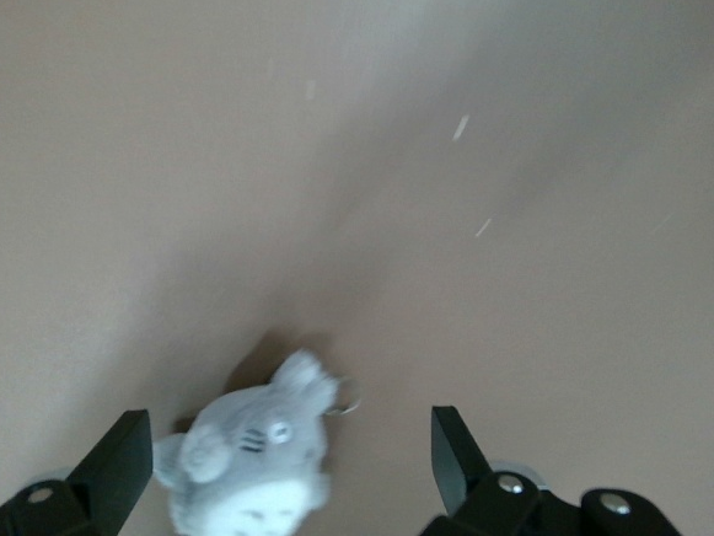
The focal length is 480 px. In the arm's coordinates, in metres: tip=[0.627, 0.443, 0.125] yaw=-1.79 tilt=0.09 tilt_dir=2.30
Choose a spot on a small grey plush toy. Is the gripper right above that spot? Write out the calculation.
Small grey plush toy: at (242, 475)
Going straight down, the gripper lands at: (314, 301)
Offset right in the picture ≈ -0.032 m
Offset up in the picture ≈ -0.069 m
Picture right, in the arm's axes = (cos(yaw), sin(yaw)) = (cos(-1.79), sin(-1.79)) = (-0.217, -0.976)
Picture up, in the arm's axes = (-sin(yaw), cos(yaw)) = (0.976, -0.217)
Move = offset right × picture right + offset up × picture up = -0.032 × (-0.217, -0.976) + (-0.069) × (0.976, -0.217) = (-0.060, 0.046) m
New position = tip + move = (0.627, 0.443) + (-0.060, 0.046) = (0.567, 0.489) m
Distance to move = √((-0.060)² + 0.046²) = 0.076 m
Lined up (within 0.02 m)? 0.076 ≥ 0.02, so no
